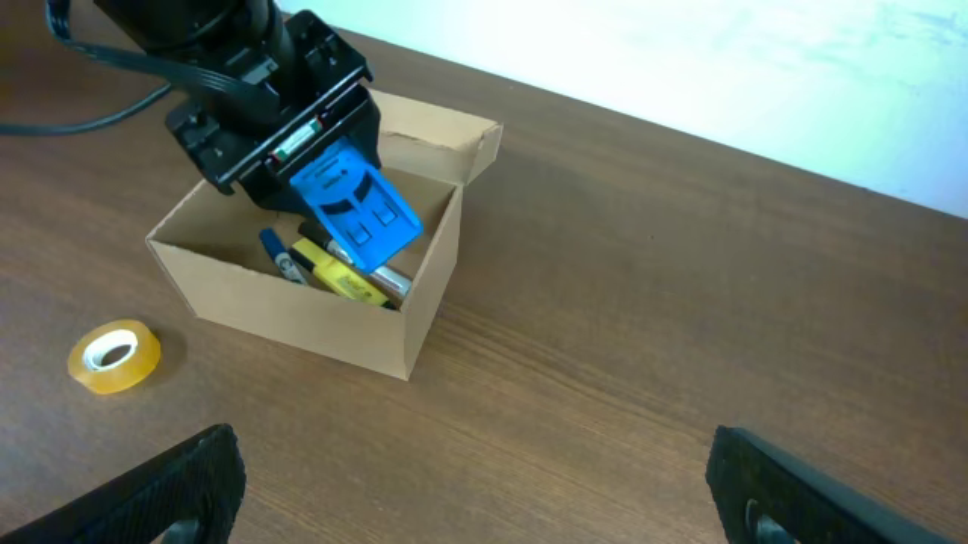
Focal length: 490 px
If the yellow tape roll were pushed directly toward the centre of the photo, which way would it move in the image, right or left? right
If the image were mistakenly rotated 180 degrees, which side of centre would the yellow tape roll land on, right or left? right
